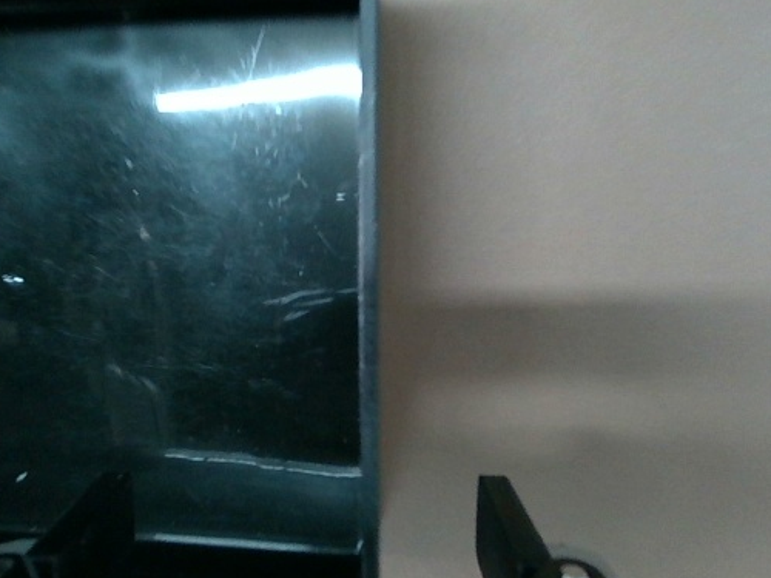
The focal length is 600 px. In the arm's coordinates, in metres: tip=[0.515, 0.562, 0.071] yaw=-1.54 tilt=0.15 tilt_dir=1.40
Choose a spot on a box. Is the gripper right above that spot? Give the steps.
Box: pixel (116, 267)
Where the gripper would land: (350, 406)
Gap right in the image ≈ -0.095 m
Gap up in the image ≈ 0.056 m
Image right, in the arm's axes = (cos(yaw), sin(yaw)) = (cos(-1.54), sin(-1.54)) = (0.031, -1.000)
Image up, in the arm's axes = (-sin(yaw), cos(yaw)) = (1.000, 0.031)
Move = gap right × image right + gap up × image up = -0.095 × (0.031, -1.000) + 0.056 × (1.000, 0.031) = (0.053, 0.097) m
Target = tip + move = (0.515, 0.562) + (0.053, 0.097) = (0.568, 0.659) m
Distance to move = √(0.053² + 0.097²) = 0.111 m
Lined up (within 0.02 m)? 0.111 ≥ 0.02, so no
